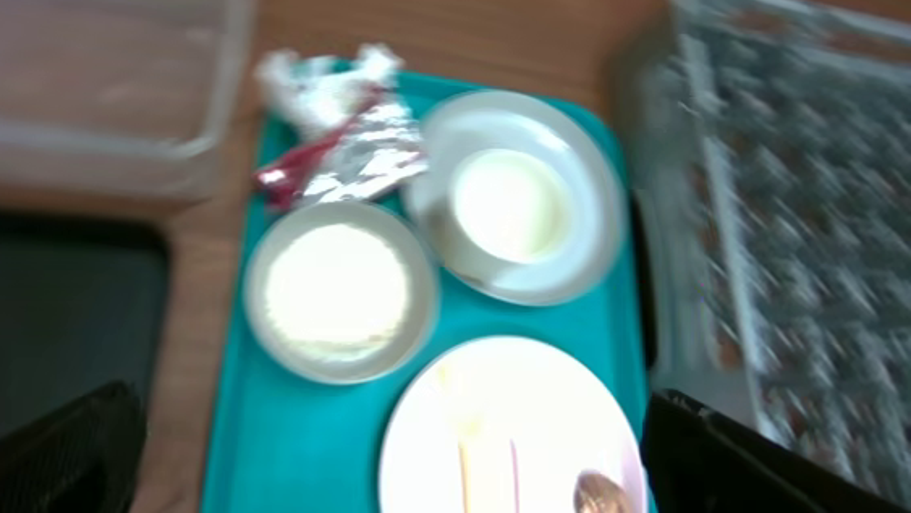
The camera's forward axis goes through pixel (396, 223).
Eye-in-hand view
Where does the cup lie, in inches, relative to the point between the gripper's closed fingertips? Use camera axes x right, y up, z backward. Answer: (3.0, 1.6, -9.5)
